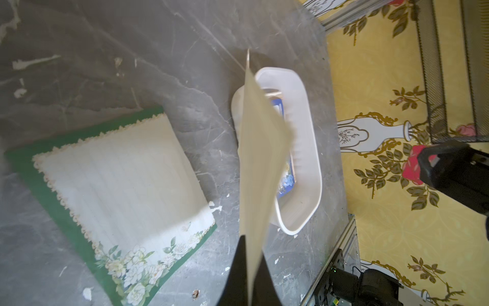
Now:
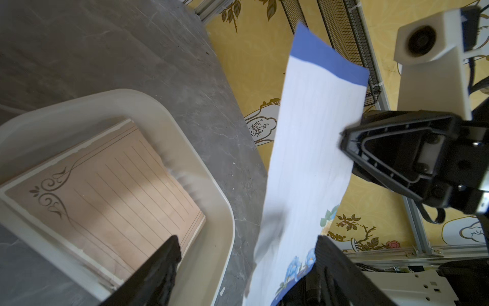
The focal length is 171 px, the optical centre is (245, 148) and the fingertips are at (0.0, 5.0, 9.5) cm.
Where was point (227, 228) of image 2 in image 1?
[315, 192]
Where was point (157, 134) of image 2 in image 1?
[291, 107]
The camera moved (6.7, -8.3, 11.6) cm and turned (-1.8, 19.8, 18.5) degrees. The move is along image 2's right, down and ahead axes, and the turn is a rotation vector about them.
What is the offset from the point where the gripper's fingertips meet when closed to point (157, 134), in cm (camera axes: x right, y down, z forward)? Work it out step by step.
In image 1: (291, 107)
Lens distortion: small
Corrected for the turn = (291, 107) rotated by (1.8, -19.8, -18.5) degrees = (216, 99)
Shift in x = 216 - 157 = 59 px
Pixels from centre = 216 - 245 = -29 px
Depth = (focal length * move right - pixels from centre * move ahead) / shift = (171 * 6.7 - (-29) * 11.6) / 59 = (1145.7 - (-336.4)) / 59 = 1482.1 / 59 = 25.1 cm
Right of the camera: about -13.0 cm
Down from the camera: about -1.9 cm
From the fingertips = (right, down, depth) - fingertips = (-13.0, -1.9, 25.1) - (0.0, 5.0, 9.5) = (-13.0, -6.9, 15.6) cm
Would closing now pinch that exact spot? no
